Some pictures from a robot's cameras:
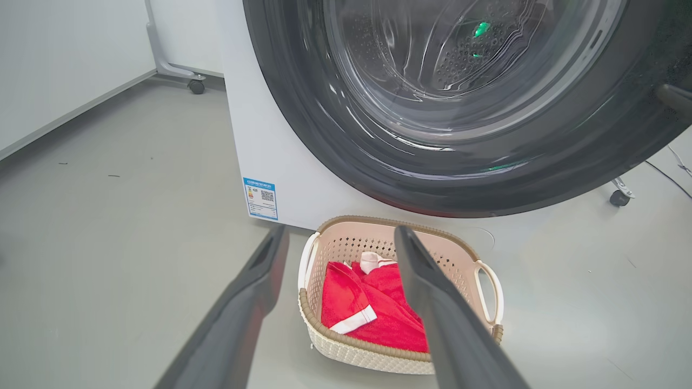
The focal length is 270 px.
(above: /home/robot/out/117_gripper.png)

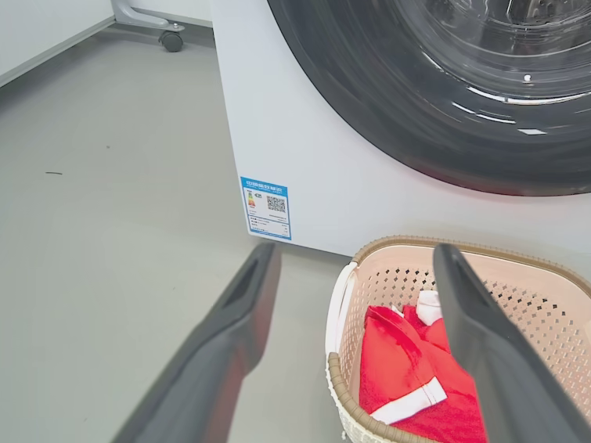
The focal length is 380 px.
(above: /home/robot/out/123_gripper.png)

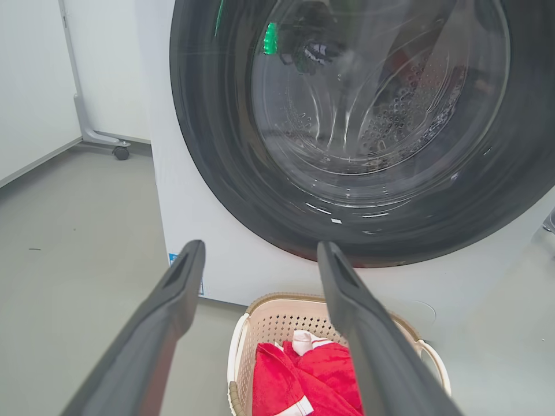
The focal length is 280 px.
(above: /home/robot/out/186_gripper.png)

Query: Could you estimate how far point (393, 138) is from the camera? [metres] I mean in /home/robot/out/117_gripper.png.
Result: 0.371
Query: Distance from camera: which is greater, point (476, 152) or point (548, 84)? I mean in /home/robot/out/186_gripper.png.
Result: point (476, 152)
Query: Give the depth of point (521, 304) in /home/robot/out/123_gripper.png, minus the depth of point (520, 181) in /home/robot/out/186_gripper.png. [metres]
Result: 0.080
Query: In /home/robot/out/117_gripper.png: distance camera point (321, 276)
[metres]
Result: 0.421
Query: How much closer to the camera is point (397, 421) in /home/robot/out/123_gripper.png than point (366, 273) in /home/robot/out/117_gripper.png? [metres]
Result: 0.122
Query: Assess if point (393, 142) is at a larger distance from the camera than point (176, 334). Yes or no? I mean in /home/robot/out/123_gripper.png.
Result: No.
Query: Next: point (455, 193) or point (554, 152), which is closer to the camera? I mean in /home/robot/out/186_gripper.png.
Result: point (554, 152)
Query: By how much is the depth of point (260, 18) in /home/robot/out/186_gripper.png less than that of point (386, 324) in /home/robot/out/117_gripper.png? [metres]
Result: 0.077
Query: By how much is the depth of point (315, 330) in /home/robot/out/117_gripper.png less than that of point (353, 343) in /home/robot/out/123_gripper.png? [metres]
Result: 0.063
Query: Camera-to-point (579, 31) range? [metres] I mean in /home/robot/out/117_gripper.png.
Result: 0.270
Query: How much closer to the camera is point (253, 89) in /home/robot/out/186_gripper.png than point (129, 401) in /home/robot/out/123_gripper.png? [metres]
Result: 0.067
